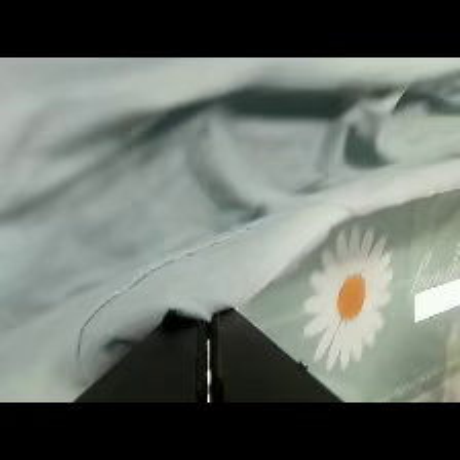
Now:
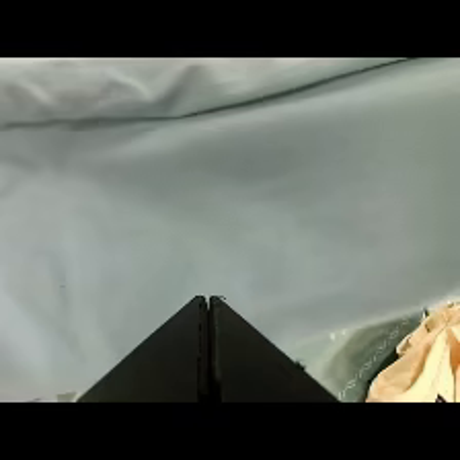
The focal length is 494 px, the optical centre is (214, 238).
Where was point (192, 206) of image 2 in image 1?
out of view
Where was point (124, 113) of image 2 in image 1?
out of view
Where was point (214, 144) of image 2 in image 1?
out of view
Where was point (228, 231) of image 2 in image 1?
out of view
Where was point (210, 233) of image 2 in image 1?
out of view
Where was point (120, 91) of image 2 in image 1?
out of view
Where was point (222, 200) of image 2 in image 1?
out of view
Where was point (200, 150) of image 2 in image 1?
out of view
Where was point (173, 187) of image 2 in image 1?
out of view
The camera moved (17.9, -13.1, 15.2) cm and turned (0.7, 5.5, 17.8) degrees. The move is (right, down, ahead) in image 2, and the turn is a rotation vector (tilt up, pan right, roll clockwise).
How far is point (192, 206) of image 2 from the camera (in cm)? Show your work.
In image 1: out of view, so can't triangulate
Depth ≈ 35.8 cm
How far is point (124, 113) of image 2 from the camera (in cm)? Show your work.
In image 1: out of view, so can't triangulate
Depth ≈ 32.0 cm
